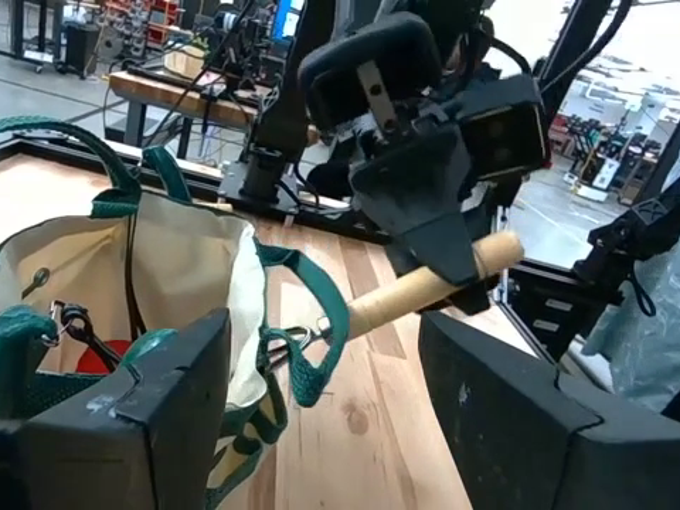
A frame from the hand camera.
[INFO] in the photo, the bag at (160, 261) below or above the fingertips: above
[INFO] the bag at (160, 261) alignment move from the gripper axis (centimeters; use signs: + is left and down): [+9, +5]
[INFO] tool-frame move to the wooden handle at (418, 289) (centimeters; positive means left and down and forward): [-5, +3, +10]
